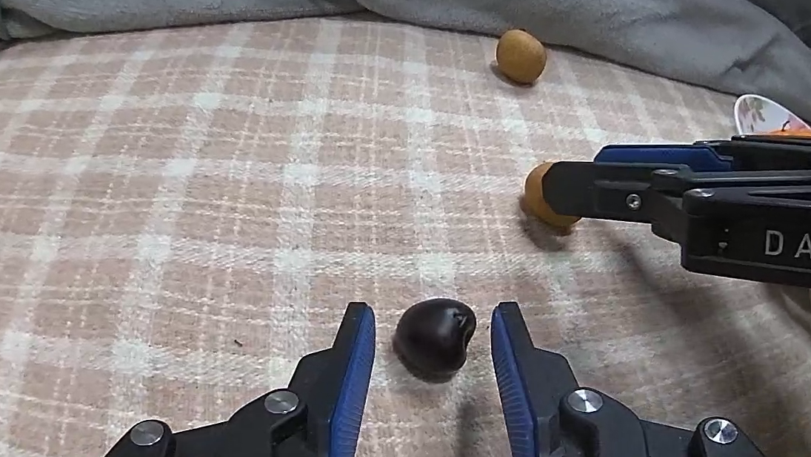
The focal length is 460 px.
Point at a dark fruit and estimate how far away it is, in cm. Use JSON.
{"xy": [432, 335], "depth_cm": 12.5}
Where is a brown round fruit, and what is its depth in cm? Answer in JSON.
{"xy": [535, 202], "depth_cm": 17.4}
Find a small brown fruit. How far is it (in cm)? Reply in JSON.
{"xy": [522, 58], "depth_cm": 23.1}
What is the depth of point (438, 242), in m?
0.164
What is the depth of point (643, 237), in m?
0.194
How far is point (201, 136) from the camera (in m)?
0.167
